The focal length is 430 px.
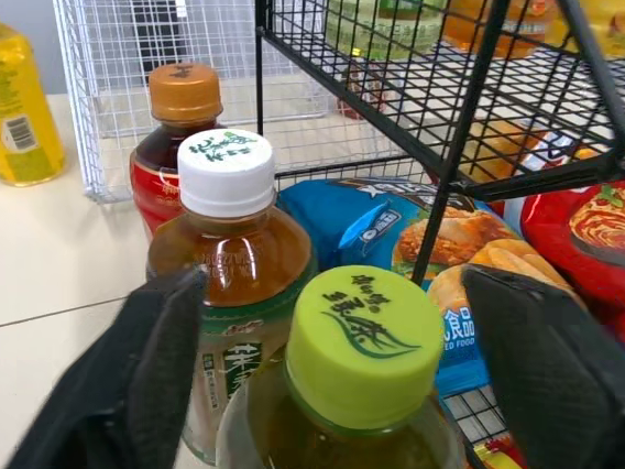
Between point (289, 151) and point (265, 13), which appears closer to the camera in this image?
point (265, 13)

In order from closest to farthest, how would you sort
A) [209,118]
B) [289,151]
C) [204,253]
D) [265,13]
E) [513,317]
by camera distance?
[513,317] → [204,253] → [209,118] → [265,13] → [289,151]

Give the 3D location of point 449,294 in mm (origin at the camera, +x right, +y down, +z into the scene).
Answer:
(58, 25, 182)

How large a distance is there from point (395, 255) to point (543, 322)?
0.428 feet

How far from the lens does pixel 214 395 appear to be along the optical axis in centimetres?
15.9

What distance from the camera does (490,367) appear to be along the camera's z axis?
92 millimetres

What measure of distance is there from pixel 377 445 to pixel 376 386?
0.072ft

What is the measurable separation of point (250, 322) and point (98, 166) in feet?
0.854

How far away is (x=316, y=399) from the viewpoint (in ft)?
0.263

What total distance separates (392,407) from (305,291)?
0.027m

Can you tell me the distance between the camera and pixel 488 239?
216 millimetres

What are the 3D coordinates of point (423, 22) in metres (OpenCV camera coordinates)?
(0.052, -0.100, 0.203)

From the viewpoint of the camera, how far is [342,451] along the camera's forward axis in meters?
0.085

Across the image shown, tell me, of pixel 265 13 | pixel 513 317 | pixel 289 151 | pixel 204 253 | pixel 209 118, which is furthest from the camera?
pixel 289 151

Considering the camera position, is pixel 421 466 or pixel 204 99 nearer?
pixel 421 466

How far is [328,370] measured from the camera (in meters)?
0.073

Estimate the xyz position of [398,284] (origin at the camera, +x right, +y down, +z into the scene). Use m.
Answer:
(0.018, 0.010, 0.089)

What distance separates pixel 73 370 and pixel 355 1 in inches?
7.90

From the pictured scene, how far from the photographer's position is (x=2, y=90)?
33.4 cm

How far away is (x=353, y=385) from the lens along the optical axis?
7.2cm

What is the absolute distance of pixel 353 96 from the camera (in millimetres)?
173

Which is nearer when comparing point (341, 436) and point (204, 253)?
point (341, 436)
